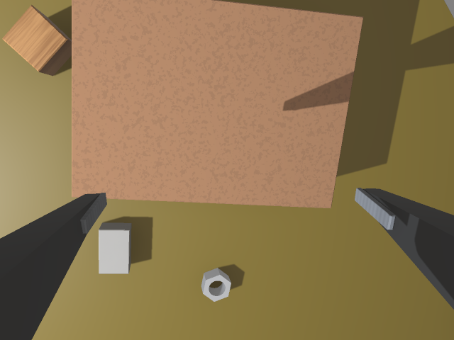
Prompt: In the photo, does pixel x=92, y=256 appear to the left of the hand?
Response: Yes

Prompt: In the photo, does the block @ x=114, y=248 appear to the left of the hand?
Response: Yes

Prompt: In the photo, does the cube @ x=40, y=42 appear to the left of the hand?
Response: Yes

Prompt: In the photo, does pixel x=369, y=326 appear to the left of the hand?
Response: No

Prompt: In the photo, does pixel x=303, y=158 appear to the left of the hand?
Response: No

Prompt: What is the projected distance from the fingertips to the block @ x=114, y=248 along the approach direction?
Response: 4.6 inches

